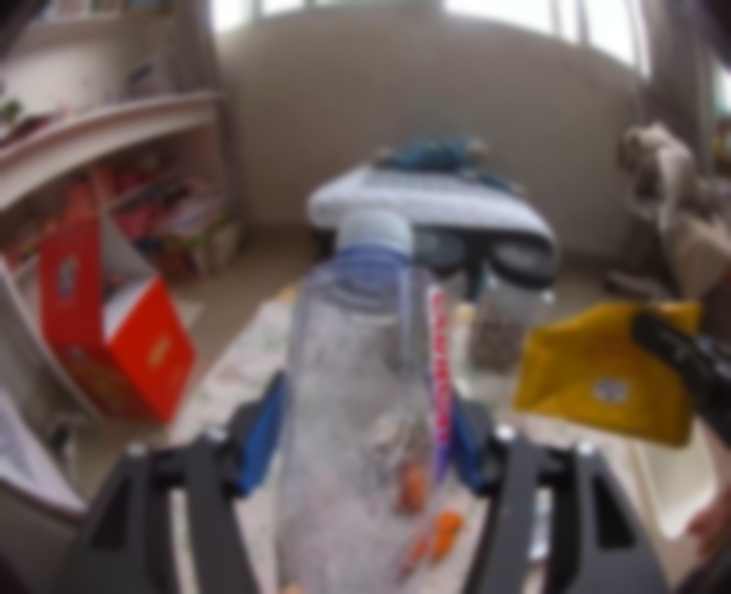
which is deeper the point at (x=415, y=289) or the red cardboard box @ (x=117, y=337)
red cardboard box @ (x=117, y=337)
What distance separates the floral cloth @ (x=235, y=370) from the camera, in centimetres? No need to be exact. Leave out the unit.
38
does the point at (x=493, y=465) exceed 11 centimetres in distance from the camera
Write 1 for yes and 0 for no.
0
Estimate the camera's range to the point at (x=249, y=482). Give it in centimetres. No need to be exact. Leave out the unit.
6
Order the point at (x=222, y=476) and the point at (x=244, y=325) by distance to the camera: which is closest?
point at (x=222, y=476)
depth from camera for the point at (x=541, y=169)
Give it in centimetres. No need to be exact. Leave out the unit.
97
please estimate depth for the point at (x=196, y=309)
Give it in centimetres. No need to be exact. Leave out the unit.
92
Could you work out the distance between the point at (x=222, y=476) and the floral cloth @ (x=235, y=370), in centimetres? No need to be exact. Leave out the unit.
37
